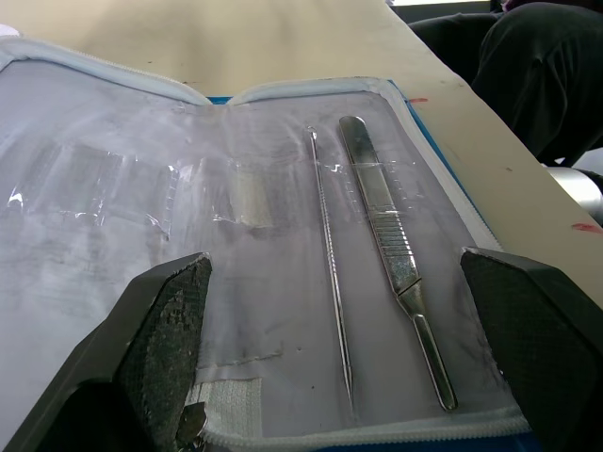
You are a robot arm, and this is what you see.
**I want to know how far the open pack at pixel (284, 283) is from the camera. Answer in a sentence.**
Seen from the camera, the open pack at pixel (284, 283) lies at a depth of 9.9 cm.

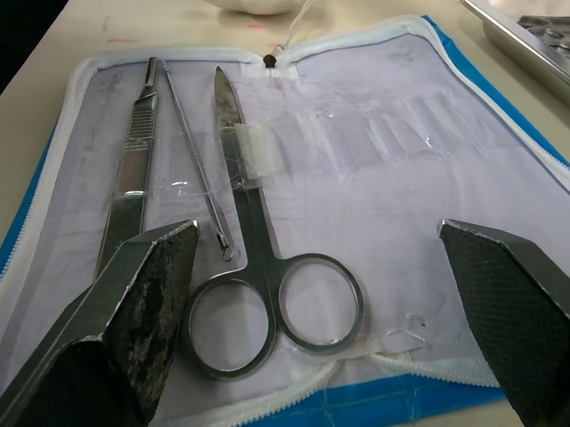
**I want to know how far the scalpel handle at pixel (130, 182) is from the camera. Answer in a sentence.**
Seen from the camera, the scalpel handle at pixel (130, 182) lies at a depth of 11.2 cm.

